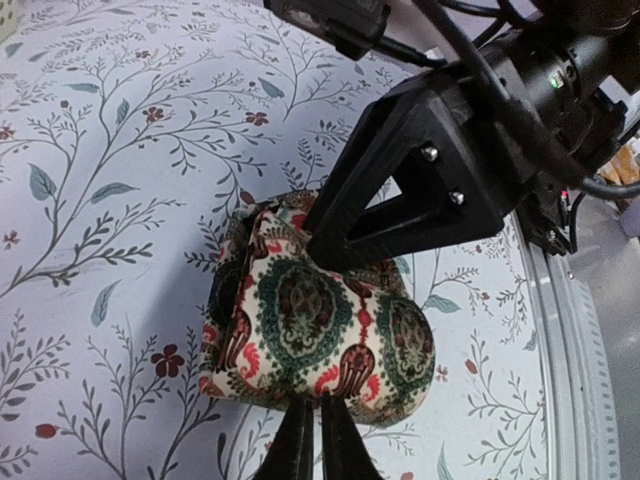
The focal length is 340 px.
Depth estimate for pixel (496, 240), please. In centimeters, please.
~27.0 cm
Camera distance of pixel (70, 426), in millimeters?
~94 mm
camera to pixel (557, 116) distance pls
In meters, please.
~0.116 m
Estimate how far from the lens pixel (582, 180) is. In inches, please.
~3.4 in
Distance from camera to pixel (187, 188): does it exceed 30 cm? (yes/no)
No
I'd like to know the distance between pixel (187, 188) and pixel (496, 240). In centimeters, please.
~24.8 cm
